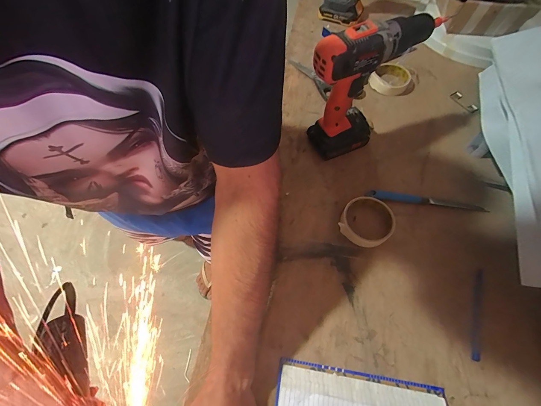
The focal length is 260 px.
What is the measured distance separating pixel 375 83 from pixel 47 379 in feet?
2.507

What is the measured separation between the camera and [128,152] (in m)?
0.293

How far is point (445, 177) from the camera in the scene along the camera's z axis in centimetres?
49.9

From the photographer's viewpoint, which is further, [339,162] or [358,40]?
[339,162]

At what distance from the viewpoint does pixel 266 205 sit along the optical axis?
255 millimetres

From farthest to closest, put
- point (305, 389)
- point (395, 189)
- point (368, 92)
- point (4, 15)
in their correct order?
point (368, 92)
point (395, 189)
point (305, 389)
point (4, 15)

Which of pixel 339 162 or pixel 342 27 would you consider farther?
pixel 342 27

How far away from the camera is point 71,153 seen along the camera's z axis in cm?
24.6

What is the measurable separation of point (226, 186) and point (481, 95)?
1.860ft

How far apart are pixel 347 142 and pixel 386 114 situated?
0.514 ft

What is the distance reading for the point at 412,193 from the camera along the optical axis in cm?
49.1

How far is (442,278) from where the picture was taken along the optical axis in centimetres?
41.2

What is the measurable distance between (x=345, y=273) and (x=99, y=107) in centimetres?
38.1

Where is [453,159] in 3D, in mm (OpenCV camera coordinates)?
(361, -86, 518)

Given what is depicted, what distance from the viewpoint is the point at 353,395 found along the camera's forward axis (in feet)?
1.092

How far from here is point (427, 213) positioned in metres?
0.469

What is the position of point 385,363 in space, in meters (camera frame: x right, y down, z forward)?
(0.158, 0.220, 0.361)

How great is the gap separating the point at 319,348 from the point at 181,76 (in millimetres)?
371

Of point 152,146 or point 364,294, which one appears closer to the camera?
point 152,146

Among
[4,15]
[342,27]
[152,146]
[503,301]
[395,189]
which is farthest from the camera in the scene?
[342,27]

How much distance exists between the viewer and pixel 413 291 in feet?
1.339

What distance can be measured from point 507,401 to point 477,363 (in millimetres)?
48

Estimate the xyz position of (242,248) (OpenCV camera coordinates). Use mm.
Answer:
(-28, 46, 265)
